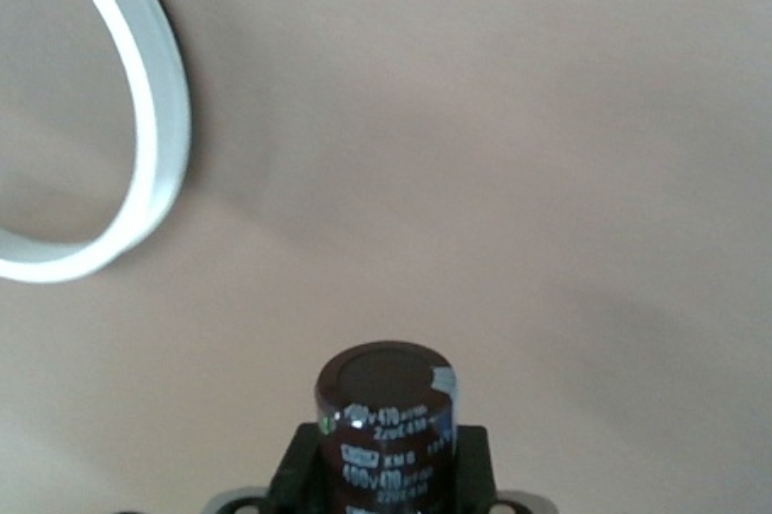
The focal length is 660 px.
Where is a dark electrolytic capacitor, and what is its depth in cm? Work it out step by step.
Position in the image: (386, 394)
Endpoints: (326, 464), (453, 464)
Span in the image = 453 - 326 = 127 px
Physical span ≈ 2.7 cm
Depth = focal length * physical span / span in the image = 660 * 2.7 / 127 = 14.0 cm
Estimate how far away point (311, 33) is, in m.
0.235
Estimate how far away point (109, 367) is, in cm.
32.6
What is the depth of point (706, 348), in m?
0.251
